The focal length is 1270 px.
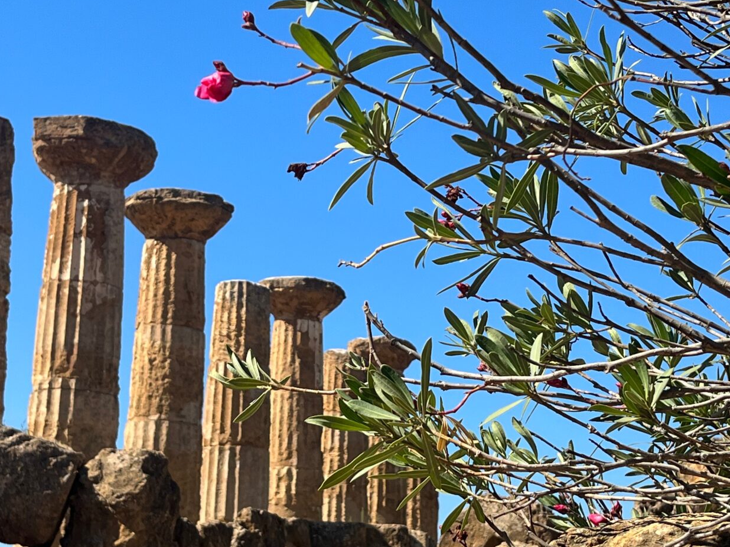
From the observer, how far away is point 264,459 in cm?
1958

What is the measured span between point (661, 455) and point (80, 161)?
1418cm

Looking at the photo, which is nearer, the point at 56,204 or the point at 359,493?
the point at 56,204

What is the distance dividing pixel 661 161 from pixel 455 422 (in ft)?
2.34

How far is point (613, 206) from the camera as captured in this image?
2.71 m

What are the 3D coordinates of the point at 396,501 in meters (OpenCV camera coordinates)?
(0.58, 4.29, 23.66)

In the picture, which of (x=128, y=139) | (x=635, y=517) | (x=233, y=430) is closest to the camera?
(x=635, y=517)

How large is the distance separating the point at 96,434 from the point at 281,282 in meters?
7.01

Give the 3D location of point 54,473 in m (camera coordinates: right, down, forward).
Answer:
(-3.07, 1.97, 12.42)

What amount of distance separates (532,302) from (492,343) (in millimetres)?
489

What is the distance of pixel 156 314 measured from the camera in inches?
698

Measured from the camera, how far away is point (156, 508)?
12.5 metres

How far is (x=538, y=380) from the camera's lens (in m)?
2.47

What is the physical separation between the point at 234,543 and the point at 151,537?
1833mm

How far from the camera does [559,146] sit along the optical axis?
239 centimetres

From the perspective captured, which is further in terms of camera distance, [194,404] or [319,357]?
[319,357]

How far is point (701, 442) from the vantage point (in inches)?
101

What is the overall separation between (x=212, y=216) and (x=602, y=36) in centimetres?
1471

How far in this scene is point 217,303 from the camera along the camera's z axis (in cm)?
2008

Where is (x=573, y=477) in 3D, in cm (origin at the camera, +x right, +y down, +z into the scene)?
(46, 45, 278)

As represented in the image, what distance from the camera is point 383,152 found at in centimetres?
254

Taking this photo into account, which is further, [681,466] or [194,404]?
[194,404]

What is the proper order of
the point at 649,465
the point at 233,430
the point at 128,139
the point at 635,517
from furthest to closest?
the point at 233,430 → the point at 128,139 → the point at 635,517 → the point at 649,465
